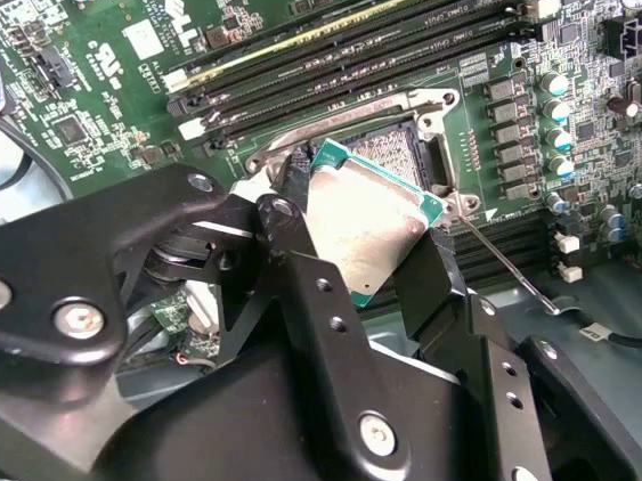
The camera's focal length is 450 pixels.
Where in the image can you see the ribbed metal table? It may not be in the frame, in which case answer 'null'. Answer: null
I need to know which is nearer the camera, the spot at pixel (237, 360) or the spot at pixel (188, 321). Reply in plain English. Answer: the spot at pixel (237, 360)
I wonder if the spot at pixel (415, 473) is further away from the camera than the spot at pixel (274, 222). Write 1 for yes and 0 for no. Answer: 0
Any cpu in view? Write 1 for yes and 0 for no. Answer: 1
